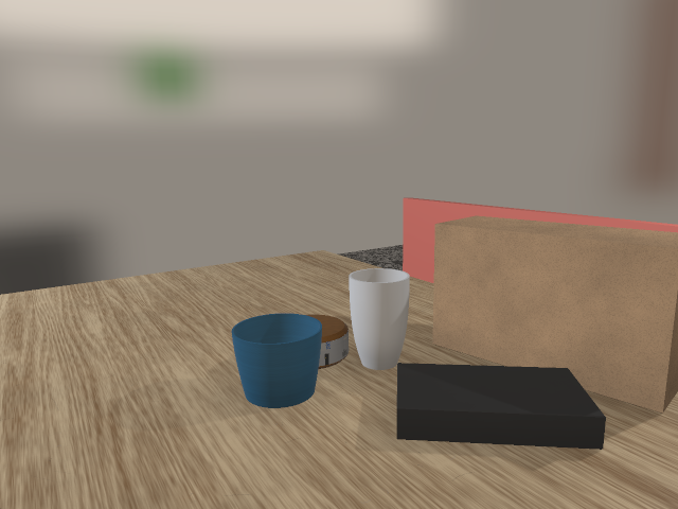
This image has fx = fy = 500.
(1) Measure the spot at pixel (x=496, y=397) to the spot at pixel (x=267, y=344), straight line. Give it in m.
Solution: About 0.193 m.
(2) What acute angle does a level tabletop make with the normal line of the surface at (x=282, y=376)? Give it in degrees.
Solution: About 8°.
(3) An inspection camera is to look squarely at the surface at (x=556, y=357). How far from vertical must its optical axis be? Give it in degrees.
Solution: About 90°.
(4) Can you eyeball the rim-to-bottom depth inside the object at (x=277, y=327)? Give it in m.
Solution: About 0.059 m.
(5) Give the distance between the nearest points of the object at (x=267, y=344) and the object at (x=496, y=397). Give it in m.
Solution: About 0.073 m.
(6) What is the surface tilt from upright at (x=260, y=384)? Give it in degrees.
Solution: About 9°.
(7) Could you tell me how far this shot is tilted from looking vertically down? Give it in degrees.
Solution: About 78°.
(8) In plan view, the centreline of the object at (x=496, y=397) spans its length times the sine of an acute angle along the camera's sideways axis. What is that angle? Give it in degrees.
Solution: About 83°.
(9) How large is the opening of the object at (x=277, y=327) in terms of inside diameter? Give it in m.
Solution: About 0.080 m.
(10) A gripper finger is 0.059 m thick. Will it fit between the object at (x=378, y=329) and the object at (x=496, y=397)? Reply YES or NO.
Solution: NO.
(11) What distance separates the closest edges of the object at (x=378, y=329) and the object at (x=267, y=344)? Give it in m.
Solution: About 0.045 m.
